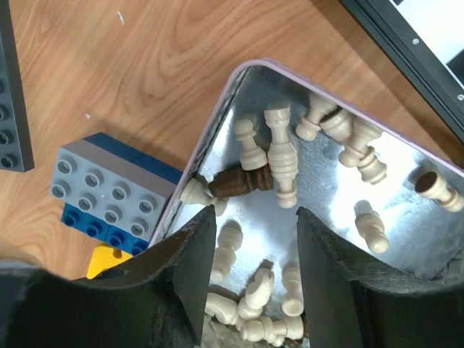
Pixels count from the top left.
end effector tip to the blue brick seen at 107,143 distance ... 0.11 metres
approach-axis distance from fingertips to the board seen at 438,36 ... 0.06 metres
